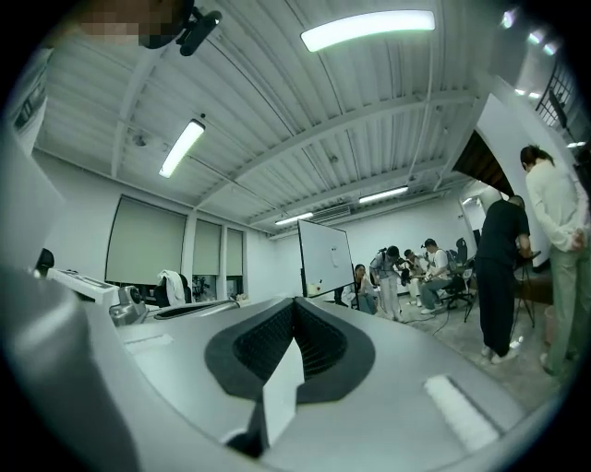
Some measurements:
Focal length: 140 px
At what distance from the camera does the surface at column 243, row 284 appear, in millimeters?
I'd say 4062 millimeters.
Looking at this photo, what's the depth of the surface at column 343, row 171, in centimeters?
Roughly 255.8 centimeters from the viewpoint.
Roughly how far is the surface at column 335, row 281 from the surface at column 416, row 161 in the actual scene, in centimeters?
The distance is about 296.2 centimeters.
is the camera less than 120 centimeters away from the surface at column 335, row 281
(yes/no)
No.
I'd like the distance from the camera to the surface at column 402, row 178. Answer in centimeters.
About 249.2 centimeters.
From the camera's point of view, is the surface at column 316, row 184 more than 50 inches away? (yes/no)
Yes.
